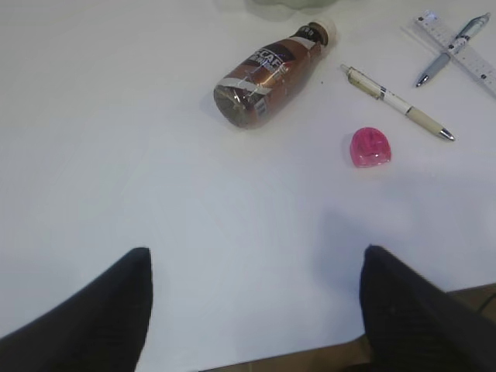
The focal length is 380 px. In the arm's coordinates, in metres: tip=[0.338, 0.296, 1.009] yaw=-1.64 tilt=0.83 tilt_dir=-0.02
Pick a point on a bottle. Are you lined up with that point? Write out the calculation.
Bottle: at (259, 85)
Where the gripper would land if it went straight down: (267, 331)
Error right in the image ≈ -0.004 m
Error up in the image ≈ 0.228 m
Image right, in the arm's axes = (cos(yaw), sin(yaw)) = (cos(-1.64), sin(-1.64)) = (-0.069, -0.998)
Image up, in the arm's axes = (-sin(yaw), cos(yaw)) = (0.998, -0.069)
Move = error right * image right + error up * image up = -0.004 * (-0.069, -0.998) + 0.228 * (0.998, -0.069) = (0.228, -0.012) m
Goal = tip + move = (0.338, 0.296) + (0.228, -0.012) = (0.566, 0.284) m
Length of the move = sqrt(0.228^2 + (-0.012)^2) = 0.228 m
Lined up (within 0.02 m)? 0.228 >= 0.02, so no
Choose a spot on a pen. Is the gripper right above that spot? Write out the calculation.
Pen: at (357, 79)
Where the gripper would land if it went straight down: (267, 331)
Error right in the image ≈ 0.109 m
Error up in the image ≈ 0.268 m
Image right, in the arm's axes = (cos(yaw), sin(yaw)) = (cos(-1.64), sin(-1.64)) = (-0.069, -0.998)
Image up, in the arm's axes = (-sin(yaw), cos(yaw)) = (0.998, -0.069)
Move = error right * image right + error up * image up = 0.109 * (-0.069, -0.998) + 0.268 * (0.998, -0.069) = (0.260, -0.127) m
Goal = tip + move = (0.338, 0.296) + (0.260, -0.127) = (0.598, 0.169) m
Length of the move = sqrt(0.260^2 + (-0.127)^2) = 0.289 m
Lined up (within 0.02 m)? 0.289 >= 0.02, so no
